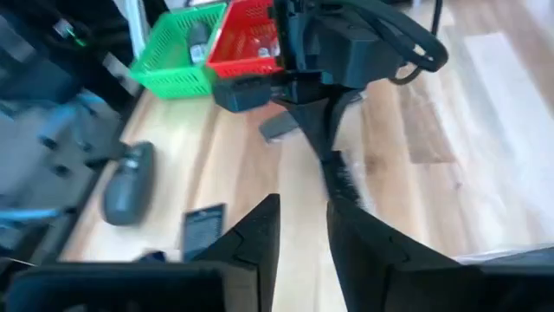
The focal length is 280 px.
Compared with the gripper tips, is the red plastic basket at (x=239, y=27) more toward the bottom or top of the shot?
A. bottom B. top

B.

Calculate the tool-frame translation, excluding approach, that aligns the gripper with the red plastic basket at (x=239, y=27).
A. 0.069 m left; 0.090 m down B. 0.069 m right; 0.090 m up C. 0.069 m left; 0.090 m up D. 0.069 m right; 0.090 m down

C.

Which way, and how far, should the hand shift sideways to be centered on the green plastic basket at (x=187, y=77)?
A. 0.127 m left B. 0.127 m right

A.

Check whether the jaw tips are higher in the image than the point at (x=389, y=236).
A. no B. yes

B.

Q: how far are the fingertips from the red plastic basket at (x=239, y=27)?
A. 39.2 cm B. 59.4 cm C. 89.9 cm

A.

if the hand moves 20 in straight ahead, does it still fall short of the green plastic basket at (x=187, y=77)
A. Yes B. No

B.

